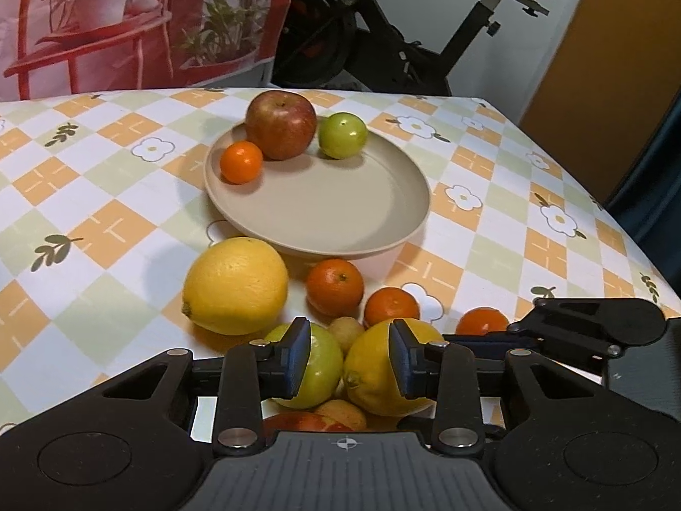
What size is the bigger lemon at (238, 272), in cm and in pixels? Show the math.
Actual size: about 5.6 cm
Edge pixels: (228, 335), (244, 237)
Size in the image = sqrt((244 - 228)^2 + (335 - 237)^2) = 99 px
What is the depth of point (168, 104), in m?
0.392
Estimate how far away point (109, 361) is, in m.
0.185
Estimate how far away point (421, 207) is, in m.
0.319
